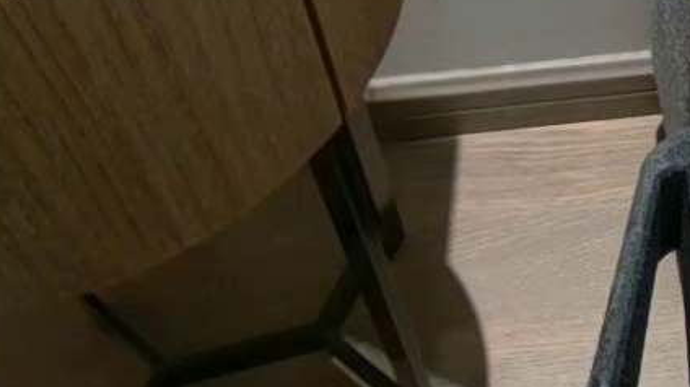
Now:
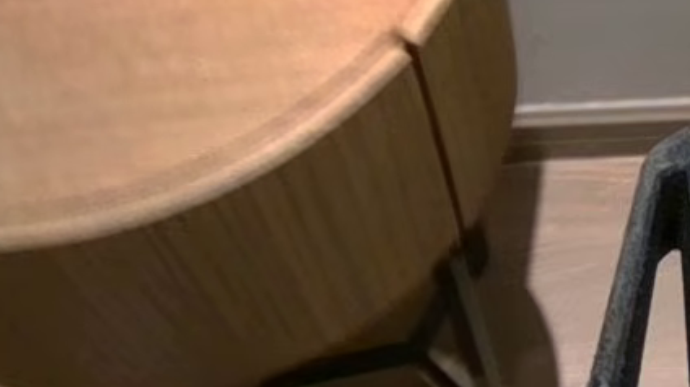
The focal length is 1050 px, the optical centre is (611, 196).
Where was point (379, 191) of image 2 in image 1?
[230, 33]
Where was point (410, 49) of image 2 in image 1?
out of view
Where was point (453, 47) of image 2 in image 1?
out of view
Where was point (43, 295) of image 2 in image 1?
out of view
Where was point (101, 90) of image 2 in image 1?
out of view
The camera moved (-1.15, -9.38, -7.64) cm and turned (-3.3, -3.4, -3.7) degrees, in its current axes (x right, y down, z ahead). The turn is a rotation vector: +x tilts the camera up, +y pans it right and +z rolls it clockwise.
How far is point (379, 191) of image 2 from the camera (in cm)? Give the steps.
In image 1: (230, 33)
Lens distortion: small
Corrected for the turn = (230, 33) rotated by (3.3, 3.4, 3.7) degrees = (308, -48)
Shift in y = -48 - 191 = -239 px
Pixels from centre = -48 - 196 = -244 px
Depth = (focal length * move down - pixels from centre * move ahead) / shift = (1050 * (-9.38) - (-244) * (-7.64)) / (-239) = (-9849 - 1864.16) / (-239) = -11713.16 / (-239) = 49.0 cm
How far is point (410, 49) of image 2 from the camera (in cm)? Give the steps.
In image 1: out of view, so can't triangulate
Depth ≈ 46.4 cm
